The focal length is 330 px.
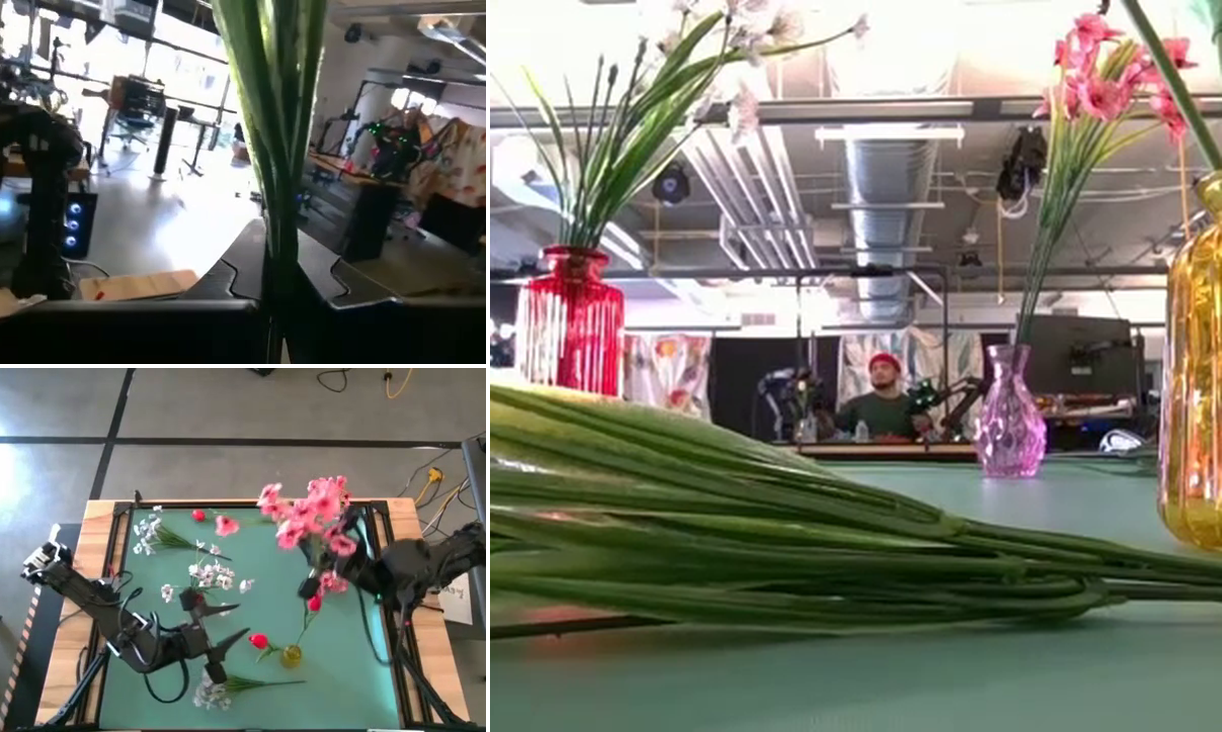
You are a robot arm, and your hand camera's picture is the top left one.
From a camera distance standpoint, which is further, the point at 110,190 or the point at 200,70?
the point at 200,70

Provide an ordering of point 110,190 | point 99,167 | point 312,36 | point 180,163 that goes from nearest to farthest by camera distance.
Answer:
1. point 312,36
2. point 110,190
3. point 99,167
4. point 180,163

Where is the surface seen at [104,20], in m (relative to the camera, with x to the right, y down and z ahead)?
(-1.781, -2.068, 4.160)

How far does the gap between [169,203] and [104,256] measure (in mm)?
1234

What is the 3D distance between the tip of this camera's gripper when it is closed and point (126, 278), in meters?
0.849

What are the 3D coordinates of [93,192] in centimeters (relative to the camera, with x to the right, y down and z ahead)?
(-99.1, 6.4, 218.0)

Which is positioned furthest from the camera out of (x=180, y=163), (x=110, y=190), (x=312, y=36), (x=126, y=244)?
(x=180, y=163)

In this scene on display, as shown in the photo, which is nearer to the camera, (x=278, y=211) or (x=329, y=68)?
(x=278, y=211)

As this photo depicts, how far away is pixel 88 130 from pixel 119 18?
150.9cm

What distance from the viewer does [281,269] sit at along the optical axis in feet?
0.263

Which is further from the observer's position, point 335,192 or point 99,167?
point 99,167

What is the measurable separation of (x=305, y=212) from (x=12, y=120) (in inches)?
145.54

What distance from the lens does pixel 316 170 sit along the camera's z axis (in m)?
3.811

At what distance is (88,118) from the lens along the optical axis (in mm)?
4260

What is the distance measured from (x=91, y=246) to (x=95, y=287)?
1.828 meters

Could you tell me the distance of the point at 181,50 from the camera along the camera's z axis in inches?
183.87

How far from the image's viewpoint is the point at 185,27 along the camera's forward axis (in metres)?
4.623

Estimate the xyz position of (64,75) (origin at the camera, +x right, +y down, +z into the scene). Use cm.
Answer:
(-223.0, -133.4, 406.6)

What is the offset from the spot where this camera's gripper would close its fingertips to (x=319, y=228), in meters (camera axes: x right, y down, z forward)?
(0.846, 0.508, 3.582)

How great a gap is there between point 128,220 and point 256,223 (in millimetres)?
3074

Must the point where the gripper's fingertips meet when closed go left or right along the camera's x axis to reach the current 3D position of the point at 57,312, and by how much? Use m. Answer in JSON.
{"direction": "left", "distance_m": 0.030}

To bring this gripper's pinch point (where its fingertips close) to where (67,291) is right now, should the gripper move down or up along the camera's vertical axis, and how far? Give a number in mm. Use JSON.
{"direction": "down", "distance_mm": 184}

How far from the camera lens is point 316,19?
2.83 inches

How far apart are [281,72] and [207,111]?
16.730ft

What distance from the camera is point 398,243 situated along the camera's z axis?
14.133ft

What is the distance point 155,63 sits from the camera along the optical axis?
4.546 meters

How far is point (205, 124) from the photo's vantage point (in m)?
4.815
